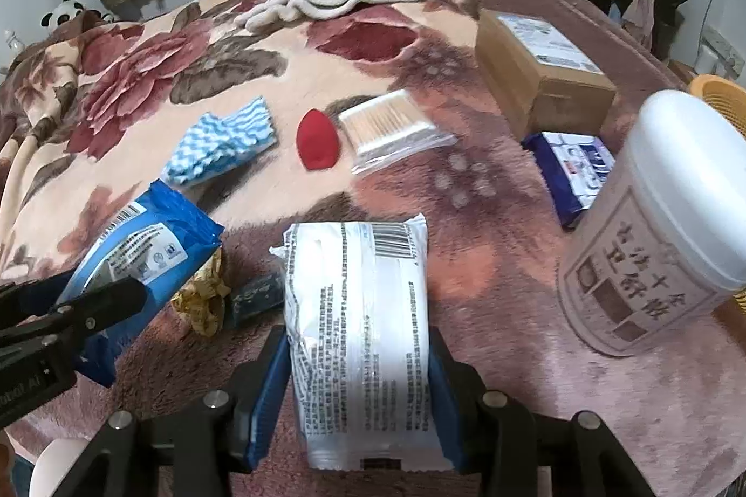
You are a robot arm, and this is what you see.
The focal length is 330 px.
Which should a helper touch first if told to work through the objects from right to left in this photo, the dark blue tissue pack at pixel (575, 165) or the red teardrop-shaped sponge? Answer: the dark blue tissue pack
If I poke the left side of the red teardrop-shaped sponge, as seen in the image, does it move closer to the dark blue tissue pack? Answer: yes
